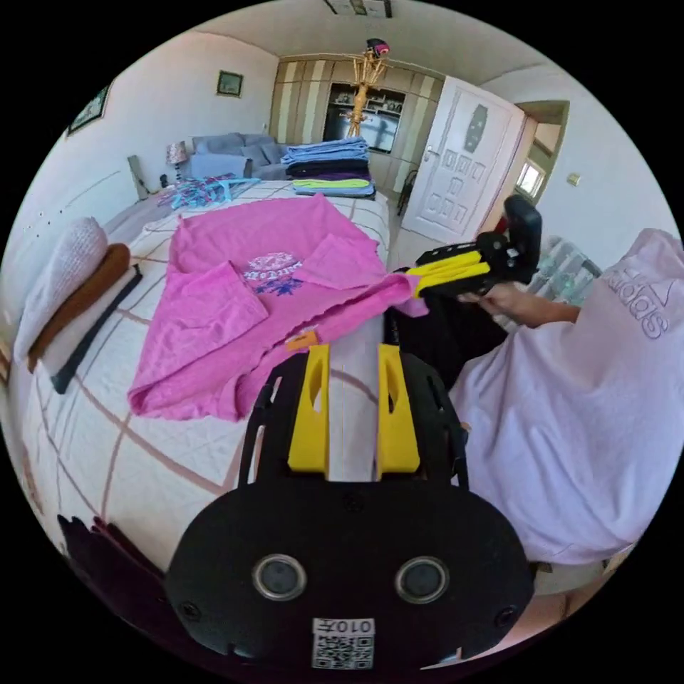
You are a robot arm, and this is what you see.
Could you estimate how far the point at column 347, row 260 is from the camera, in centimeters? 45.3 centimeters
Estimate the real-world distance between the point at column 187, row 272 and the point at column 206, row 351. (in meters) 0.272 meters
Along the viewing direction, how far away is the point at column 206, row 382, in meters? 0.246 meters
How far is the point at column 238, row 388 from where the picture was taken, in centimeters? 24.0 centimeters
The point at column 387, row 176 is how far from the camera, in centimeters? 276.4 centimeters
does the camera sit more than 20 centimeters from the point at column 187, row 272 yes
